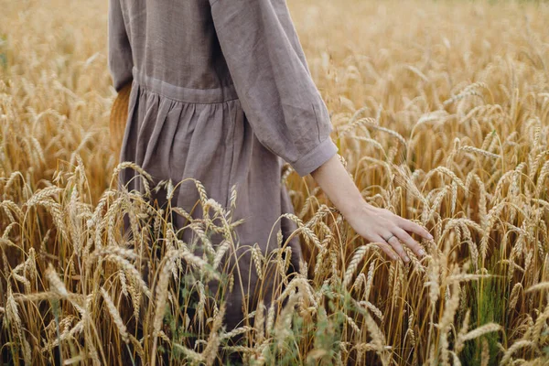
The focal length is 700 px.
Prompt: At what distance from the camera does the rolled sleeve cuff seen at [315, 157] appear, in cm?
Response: 153.0 centimetres

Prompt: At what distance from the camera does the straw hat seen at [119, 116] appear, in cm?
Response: 193.1 centimetres

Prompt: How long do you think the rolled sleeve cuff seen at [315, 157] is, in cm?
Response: 10.5 centimetres

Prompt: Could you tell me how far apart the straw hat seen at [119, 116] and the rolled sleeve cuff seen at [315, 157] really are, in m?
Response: 0.665 metres

